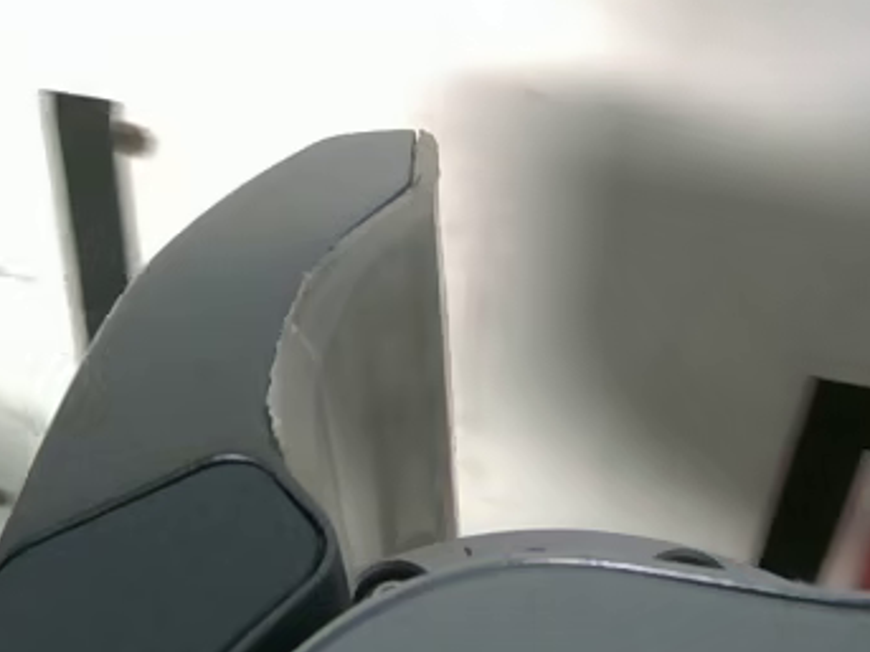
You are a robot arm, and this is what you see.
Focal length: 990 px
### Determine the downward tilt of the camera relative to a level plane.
~54 deg.

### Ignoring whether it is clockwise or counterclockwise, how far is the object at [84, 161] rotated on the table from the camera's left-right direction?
~88 deg.

